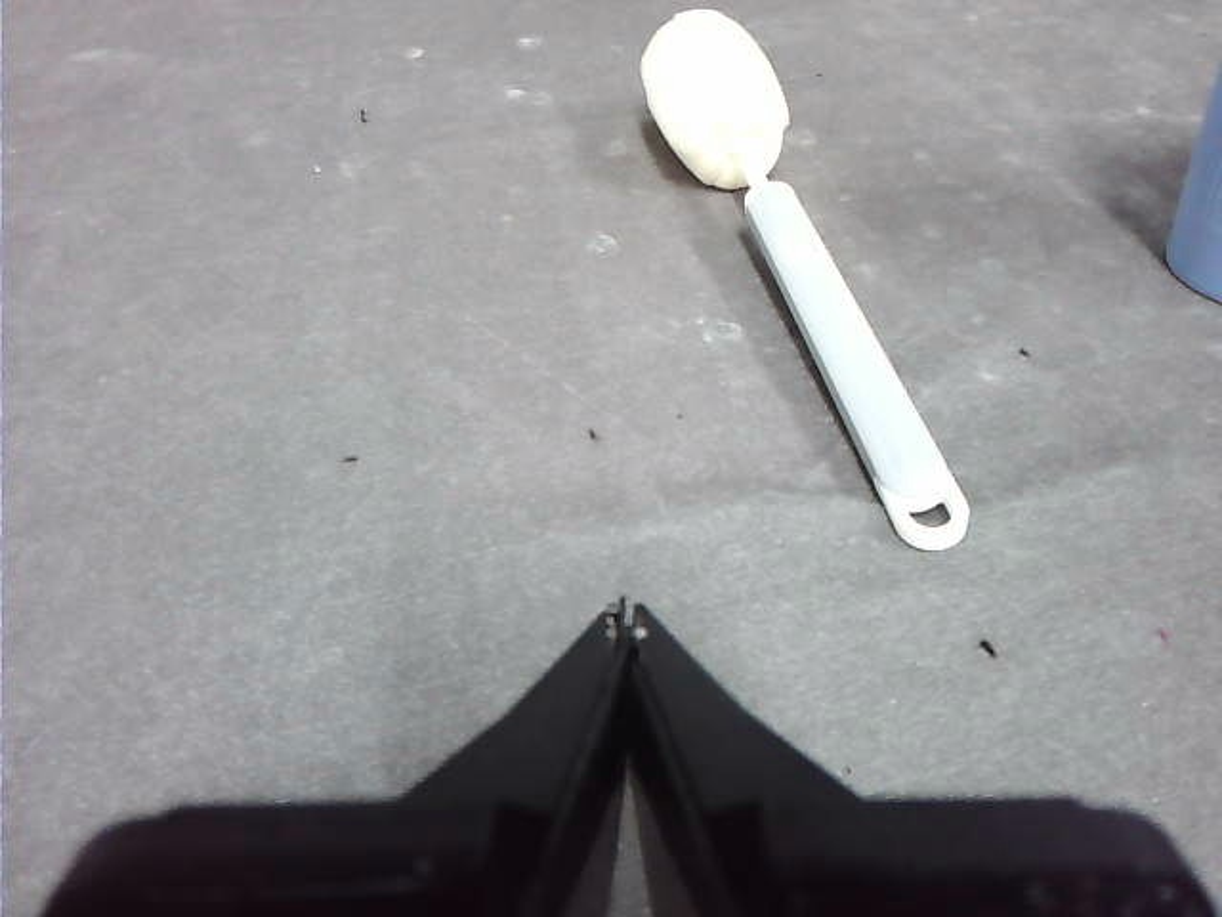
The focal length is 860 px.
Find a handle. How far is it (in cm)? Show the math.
Pixel: (913, 482)
Endpoints: (826, 378), (882, 350)
Span in the image = √((882 − 826)² + (378 − 350)²) = 63 px
True span ≈ 1.9 cm
Distance = focal length × true span / span in the image = 860 × 1.9 / 63 = 25.9 cm
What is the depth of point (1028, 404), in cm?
27.2
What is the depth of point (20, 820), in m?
0.185
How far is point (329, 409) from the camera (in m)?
0.278
